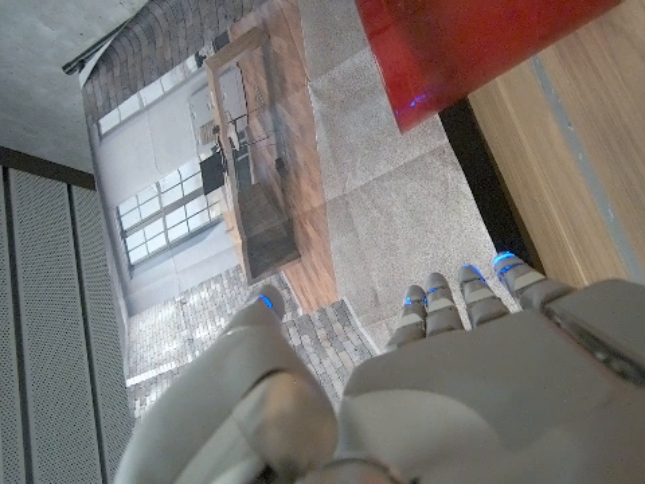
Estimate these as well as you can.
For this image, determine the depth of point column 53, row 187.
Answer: 144.8 centimeters
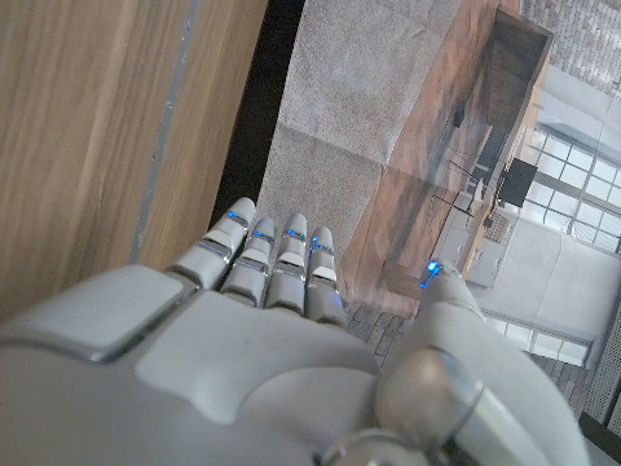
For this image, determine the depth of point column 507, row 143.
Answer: 49.9 centimeters
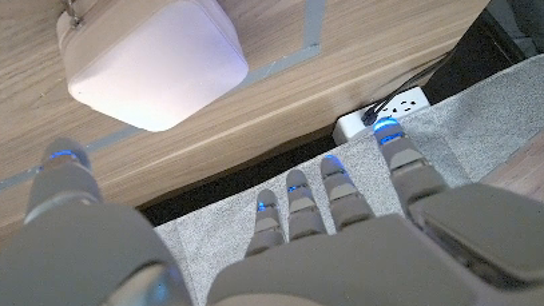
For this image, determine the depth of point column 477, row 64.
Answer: 56.6 centimeters
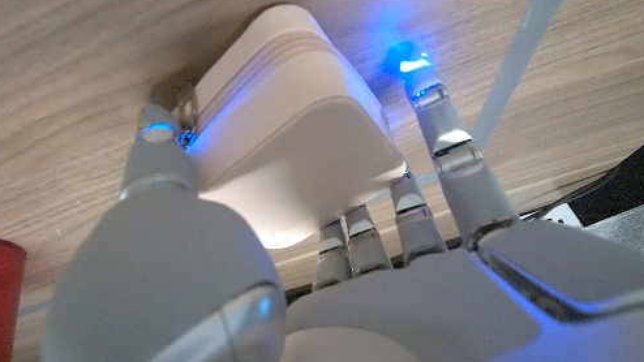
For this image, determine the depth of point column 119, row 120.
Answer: 12.5 centimeters
